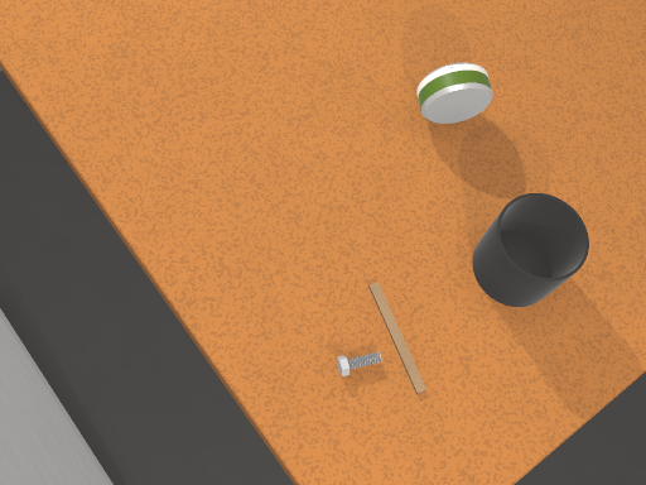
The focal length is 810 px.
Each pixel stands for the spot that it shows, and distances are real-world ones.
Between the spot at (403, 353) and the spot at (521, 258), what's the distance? 0.18m
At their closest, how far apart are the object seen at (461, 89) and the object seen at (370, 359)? 0.29m
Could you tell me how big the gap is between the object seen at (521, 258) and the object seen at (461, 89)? 0.14m
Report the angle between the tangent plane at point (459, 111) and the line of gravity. 0°
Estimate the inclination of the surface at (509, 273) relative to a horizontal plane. 90°
